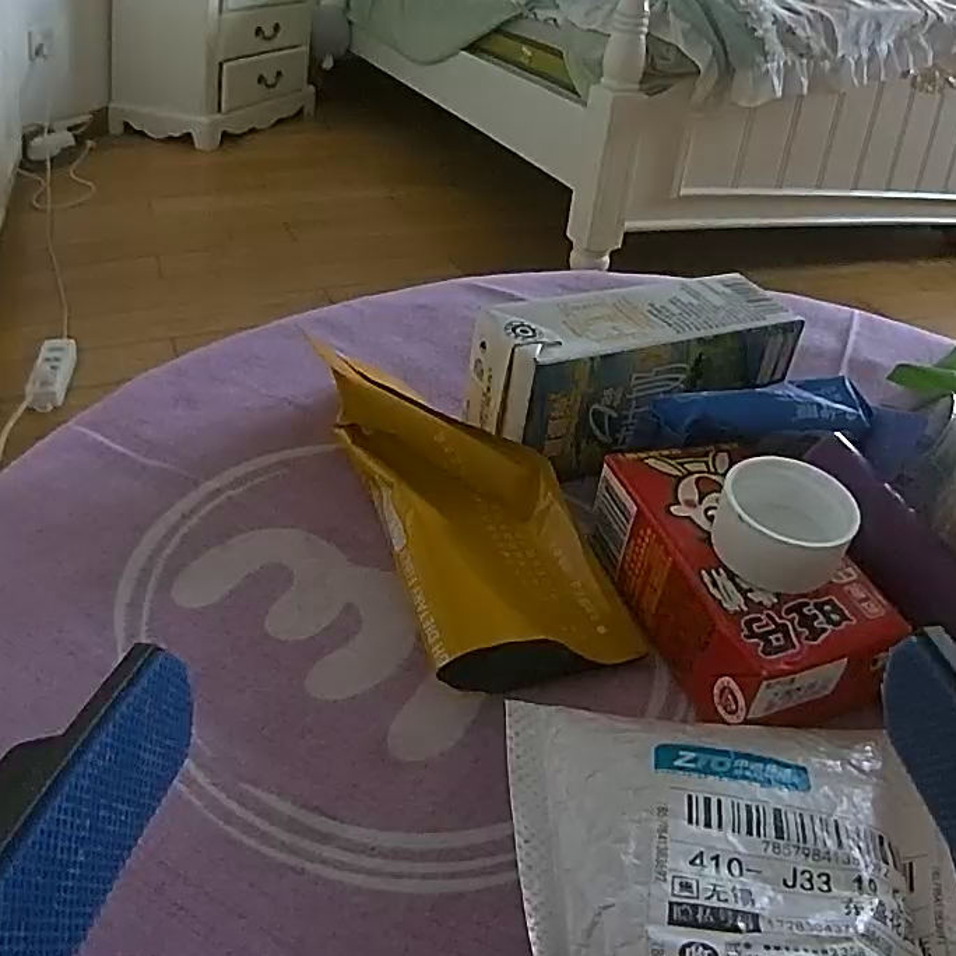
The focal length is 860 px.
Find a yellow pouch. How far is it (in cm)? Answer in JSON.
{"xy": [482, 551], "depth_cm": 23.6}
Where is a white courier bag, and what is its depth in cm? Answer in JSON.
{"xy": [728, 899], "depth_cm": 14.6}
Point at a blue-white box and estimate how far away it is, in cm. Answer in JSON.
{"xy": [631, 345], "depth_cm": 26.7}
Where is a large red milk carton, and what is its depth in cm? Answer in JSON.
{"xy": [733, 605], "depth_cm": 20.4}
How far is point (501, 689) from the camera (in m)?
0.21
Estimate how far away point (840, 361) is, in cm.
37.3
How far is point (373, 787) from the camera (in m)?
0.18
